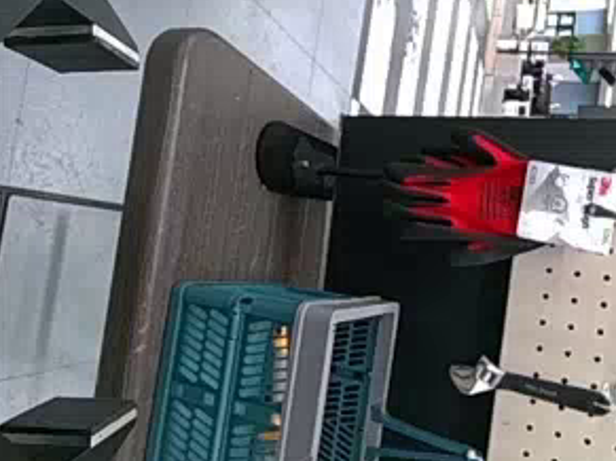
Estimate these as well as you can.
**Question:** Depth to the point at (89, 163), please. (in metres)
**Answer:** Somewhere near 1.16 m.

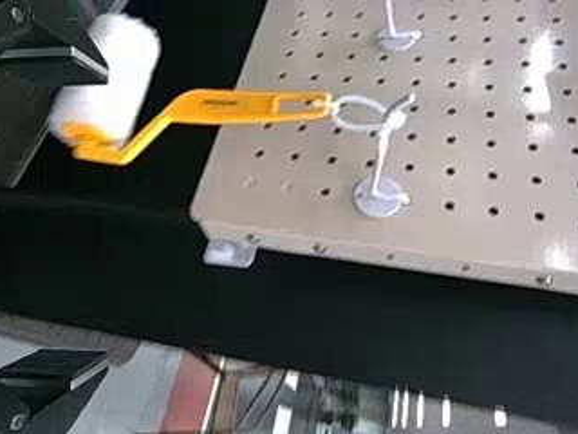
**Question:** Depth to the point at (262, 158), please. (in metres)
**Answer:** Somewhere near 0.31 m.

